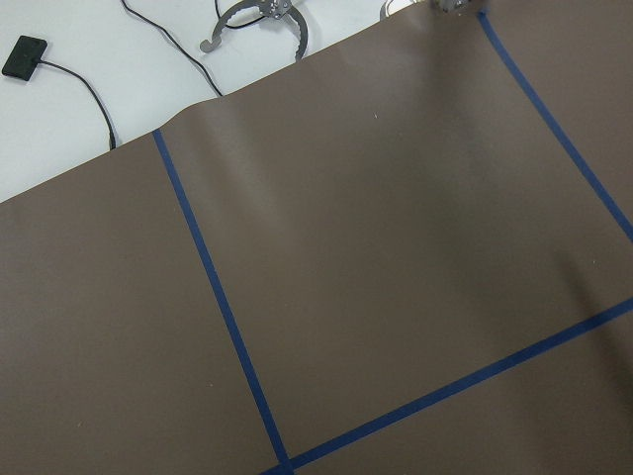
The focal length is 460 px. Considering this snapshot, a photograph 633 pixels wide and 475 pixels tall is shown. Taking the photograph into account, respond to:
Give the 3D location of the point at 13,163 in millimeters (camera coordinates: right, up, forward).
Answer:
(-454, 113, 685)

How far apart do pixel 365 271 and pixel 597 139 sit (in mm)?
281

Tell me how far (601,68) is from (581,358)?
31.3cm

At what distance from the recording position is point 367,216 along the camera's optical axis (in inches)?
19.34

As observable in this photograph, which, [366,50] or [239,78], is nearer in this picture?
[366,50]

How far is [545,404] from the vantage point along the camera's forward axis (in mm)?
423

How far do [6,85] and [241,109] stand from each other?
1.489 ft

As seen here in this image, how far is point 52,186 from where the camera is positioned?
55.0 centimetres

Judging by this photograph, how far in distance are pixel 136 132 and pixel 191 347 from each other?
36.1 centimetres

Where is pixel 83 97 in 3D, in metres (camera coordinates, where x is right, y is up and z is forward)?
(-0.358, 0.218, 0.704)

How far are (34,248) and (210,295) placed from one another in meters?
0.224

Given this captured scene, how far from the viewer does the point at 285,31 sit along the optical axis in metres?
0.688

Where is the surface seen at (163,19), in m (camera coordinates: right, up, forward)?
(-0.242, 0.349, 0.726)

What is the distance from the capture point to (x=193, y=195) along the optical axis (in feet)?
1.718

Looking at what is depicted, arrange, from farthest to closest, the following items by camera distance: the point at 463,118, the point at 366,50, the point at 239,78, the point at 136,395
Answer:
the point at 239,78 > the point at 366,50 > the point at 463,118 > the point at 136,395

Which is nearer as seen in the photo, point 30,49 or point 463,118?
point 463,118

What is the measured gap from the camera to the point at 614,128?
0.481 m

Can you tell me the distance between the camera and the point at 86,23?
74.3 cm

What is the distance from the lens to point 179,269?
19.79 inches

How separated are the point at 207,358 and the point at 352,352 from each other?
150 mm

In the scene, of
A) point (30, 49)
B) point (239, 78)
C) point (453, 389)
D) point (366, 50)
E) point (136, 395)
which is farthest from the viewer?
point (30, 49)

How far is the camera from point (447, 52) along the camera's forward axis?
1.733ft

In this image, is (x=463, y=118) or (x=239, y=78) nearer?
(x=463, y=118)
